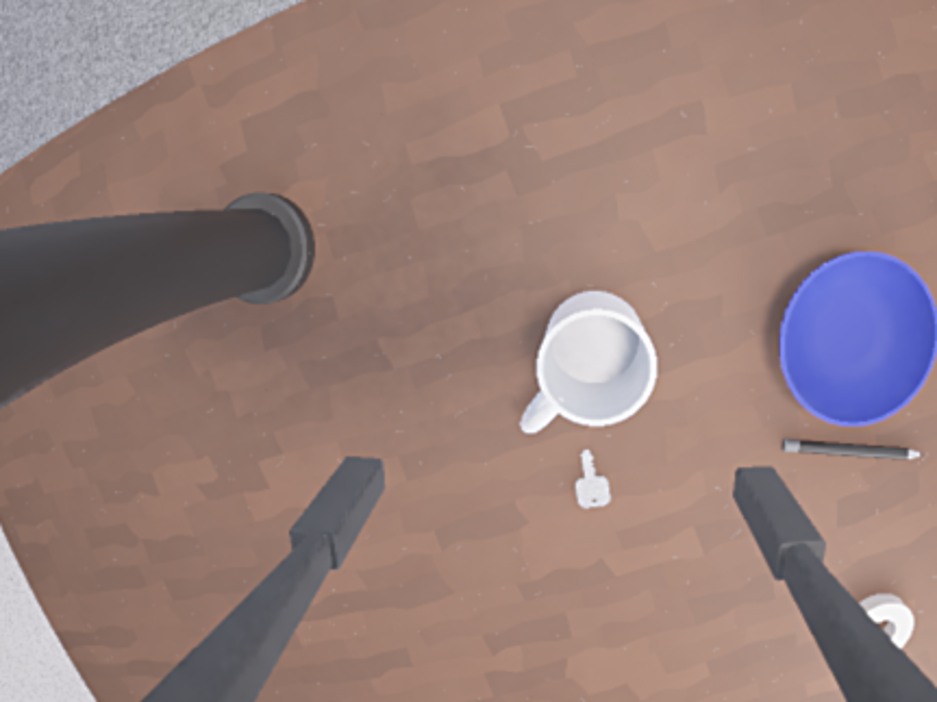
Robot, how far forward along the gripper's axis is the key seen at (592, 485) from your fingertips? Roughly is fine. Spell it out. three hundred fifty-two millimetres
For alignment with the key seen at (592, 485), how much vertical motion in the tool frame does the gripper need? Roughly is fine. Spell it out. down one hundred seventy millimetres
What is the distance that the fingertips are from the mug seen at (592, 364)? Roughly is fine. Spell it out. three hundred sixty-three millimetres
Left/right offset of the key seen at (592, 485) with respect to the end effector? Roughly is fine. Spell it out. right twenty-two millimetres
